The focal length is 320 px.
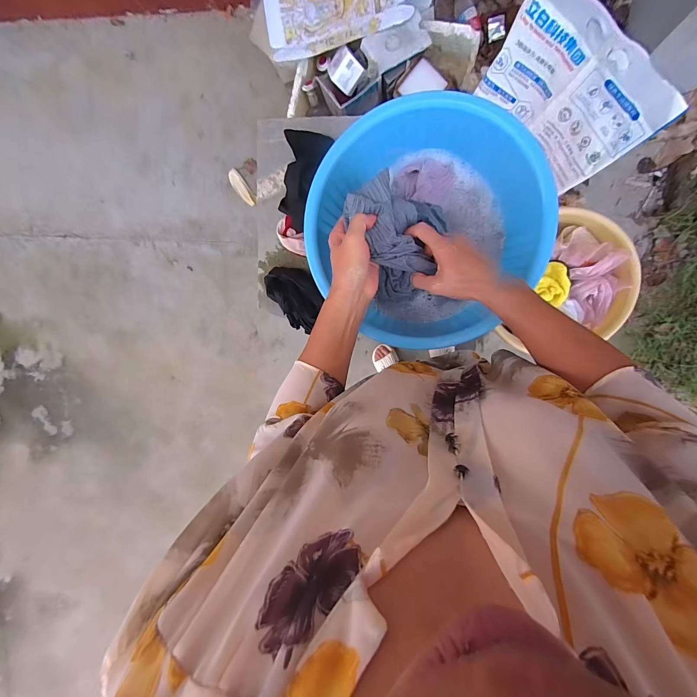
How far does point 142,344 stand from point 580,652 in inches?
75.60

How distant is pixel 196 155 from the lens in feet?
5.02

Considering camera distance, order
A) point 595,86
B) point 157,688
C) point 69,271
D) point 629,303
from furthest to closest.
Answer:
point 69,271, point 629,303, point 595,86, point 157,688

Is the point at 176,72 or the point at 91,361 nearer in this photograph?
the point at 176,72

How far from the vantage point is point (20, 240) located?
168.6 centimetres

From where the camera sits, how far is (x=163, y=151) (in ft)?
4.99

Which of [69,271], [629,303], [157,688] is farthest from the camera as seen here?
[69,271]

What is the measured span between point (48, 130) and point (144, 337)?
1.08 m

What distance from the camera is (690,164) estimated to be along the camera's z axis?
4.035ft

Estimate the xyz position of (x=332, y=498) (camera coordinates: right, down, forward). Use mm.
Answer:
(-11, 108, 233)

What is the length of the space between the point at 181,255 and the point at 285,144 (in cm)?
87.7

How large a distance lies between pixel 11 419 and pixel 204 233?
1589 mm

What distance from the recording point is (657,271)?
136.2cm

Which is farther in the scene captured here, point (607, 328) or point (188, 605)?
point (607, 328)

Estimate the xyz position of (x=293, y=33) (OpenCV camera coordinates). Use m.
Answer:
(-0.182, -1.047, 1.071)

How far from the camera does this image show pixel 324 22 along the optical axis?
1.06 metres

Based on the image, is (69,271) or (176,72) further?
(69,271)

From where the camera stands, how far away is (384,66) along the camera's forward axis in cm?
102.8

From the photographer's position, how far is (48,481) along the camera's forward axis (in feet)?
6.07

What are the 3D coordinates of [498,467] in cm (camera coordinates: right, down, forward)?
(11.4, 9.1, 24.6)

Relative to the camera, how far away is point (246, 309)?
5.309 feet

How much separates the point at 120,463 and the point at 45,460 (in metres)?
0.36

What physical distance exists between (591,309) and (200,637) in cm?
109.1
